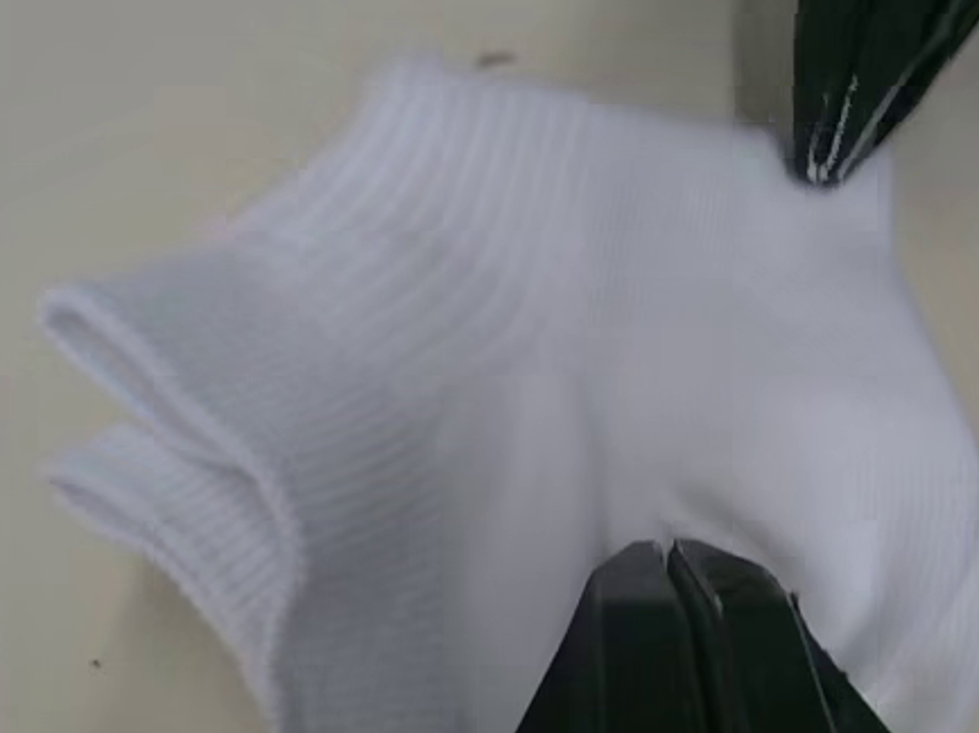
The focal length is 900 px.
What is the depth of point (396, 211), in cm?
11.6
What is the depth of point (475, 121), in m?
0.12
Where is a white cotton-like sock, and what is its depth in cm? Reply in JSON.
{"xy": [539, 331], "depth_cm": 11.1}
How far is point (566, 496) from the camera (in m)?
0.10
